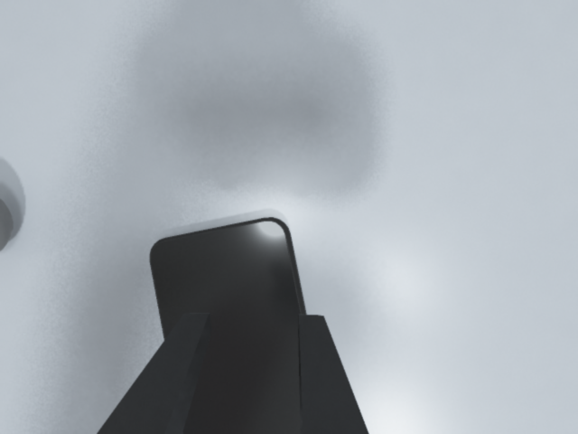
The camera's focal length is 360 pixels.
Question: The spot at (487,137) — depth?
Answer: 166 mm

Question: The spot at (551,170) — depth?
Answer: 162 mm

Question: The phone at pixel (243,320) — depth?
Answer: 173 mm

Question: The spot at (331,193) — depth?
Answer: 175 mm

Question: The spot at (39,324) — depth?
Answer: 198 mm

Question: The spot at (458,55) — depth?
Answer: 167 mm

